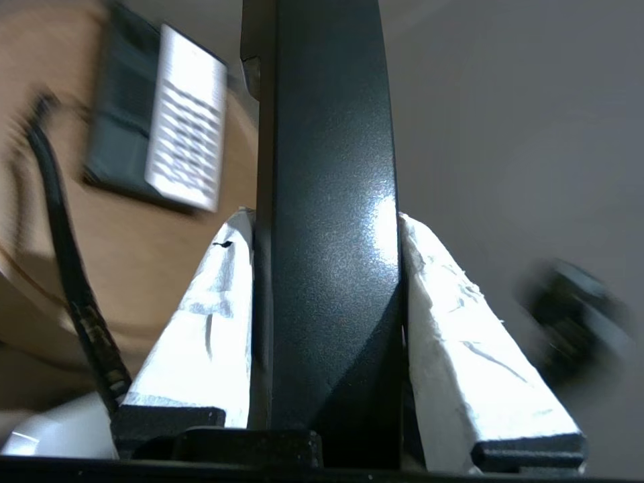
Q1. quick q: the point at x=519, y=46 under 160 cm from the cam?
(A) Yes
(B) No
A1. A

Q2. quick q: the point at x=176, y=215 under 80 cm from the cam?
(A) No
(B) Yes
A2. B

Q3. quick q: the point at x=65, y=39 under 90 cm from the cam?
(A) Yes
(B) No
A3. A

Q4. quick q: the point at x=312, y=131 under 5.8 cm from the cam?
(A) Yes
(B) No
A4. B

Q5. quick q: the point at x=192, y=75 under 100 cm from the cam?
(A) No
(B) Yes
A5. B

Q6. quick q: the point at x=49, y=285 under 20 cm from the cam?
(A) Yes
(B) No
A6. B

